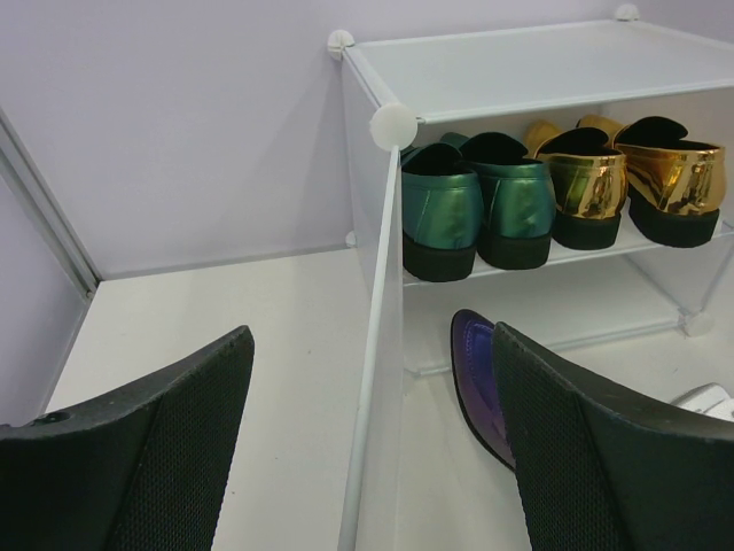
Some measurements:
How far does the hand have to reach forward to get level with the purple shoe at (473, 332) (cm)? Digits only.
20.7
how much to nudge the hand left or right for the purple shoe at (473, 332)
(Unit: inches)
right by 4.7
